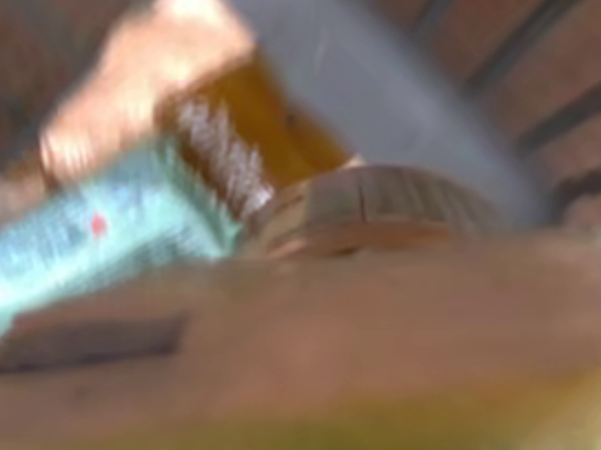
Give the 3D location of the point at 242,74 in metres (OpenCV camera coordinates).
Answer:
(-0.025, -0.067, 0.323)

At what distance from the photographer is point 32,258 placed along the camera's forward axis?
0.913ft

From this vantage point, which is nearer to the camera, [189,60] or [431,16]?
[431,16]

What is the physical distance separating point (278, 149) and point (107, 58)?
0.271 feet

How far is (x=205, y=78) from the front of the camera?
0.316 meters

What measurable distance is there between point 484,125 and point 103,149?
0.550ft

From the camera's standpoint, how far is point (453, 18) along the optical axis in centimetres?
27.9

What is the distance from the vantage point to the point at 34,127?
31.2cm

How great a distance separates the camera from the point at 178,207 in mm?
280

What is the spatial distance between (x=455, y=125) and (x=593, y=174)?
0.239 ft

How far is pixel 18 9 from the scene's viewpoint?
0.881ft

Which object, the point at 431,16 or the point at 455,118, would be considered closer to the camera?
the point at 431,16

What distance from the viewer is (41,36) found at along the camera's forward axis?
290 millimetres

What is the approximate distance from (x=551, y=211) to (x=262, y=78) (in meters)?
0.147

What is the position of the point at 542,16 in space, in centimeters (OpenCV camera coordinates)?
(8.2, -7.1, 23.4)

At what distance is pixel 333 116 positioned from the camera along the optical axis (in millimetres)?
338

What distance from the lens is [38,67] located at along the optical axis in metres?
0.305

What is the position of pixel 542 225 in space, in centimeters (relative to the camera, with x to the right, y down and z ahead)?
(11.5, 0.0, 33.2)

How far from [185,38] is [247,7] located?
0.037 m
